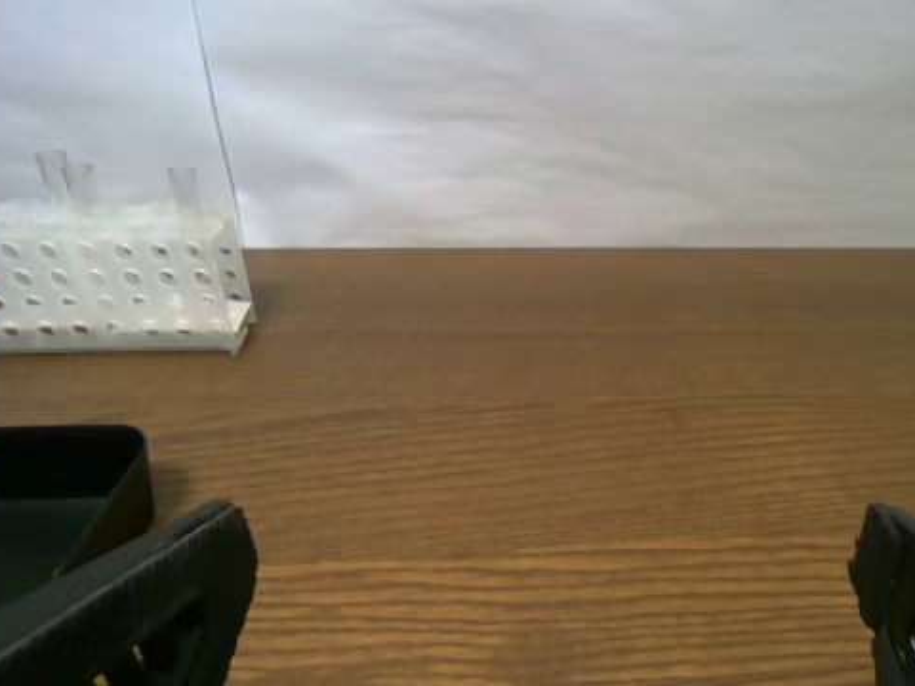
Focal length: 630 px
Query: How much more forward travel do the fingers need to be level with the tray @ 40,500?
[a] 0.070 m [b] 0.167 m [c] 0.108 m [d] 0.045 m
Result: [b]
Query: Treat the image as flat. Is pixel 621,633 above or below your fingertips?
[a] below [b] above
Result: [a]
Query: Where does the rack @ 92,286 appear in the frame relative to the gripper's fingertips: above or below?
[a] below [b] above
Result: [b]
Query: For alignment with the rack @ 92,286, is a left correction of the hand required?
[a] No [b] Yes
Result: [b]
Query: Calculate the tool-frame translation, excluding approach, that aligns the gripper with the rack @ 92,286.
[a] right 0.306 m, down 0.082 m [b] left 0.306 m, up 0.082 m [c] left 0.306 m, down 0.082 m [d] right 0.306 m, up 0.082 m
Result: [c]
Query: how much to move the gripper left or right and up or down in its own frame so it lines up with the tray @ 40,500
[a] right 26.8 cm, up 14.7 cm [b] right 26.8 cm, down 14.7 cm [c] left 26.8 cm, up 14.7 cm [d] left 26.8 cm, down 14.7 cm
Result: [d]
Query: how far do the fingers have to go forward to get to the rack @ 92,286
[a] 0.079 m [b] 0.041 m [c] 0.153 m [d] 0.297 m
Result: [d]
